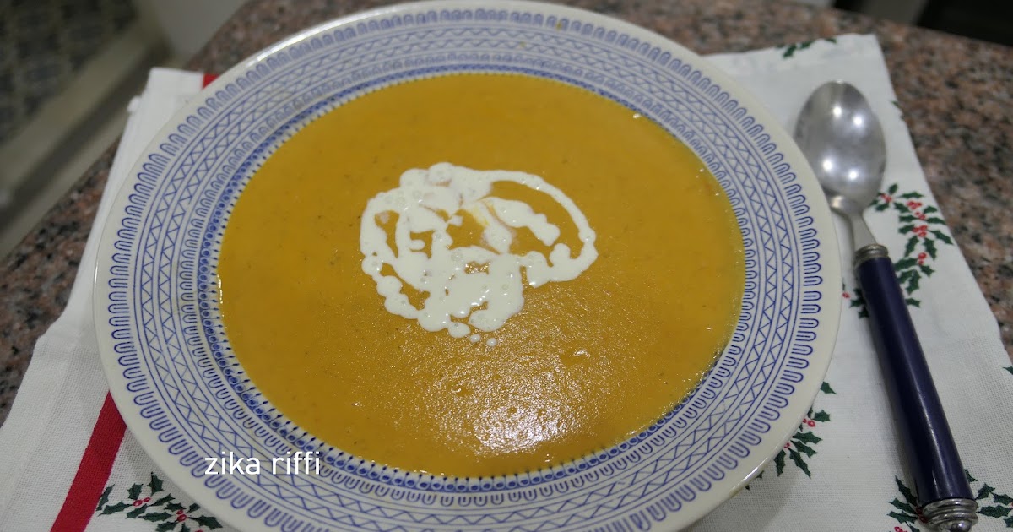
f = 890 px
The cream swirl on soup near (464, 264) has a width of 3 inches.
From where the picture was taken, the spoon bowl near (842, 146) is about 12 inches away.
The cream swirl on soup near (464, 264) is at a depth of 11 inches.
